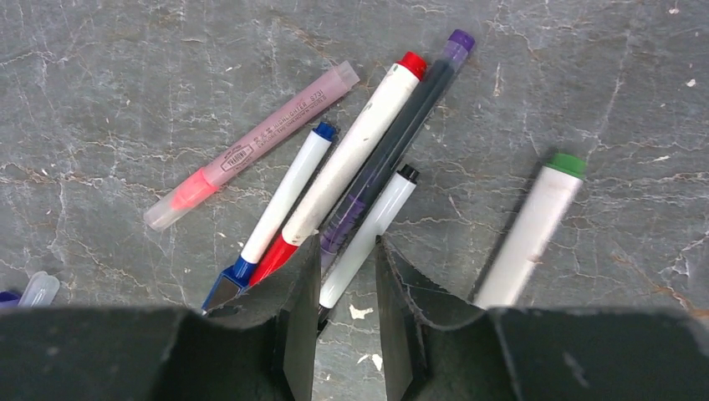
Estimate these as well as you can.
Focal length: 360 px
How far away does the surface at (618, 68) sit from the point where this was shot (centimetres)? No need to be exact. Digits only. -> 13
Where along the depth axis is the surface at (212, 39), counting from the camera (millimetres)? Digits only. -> 163
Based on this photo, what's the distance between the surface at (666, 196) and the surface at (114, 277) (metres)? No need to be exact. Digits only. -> 0.26
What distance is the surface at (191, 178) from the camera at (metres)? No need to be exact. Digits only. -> 0.16
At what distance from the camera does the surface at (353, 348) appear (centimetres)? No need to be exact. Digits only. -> 17
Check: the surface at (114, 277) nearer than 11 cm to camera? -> No
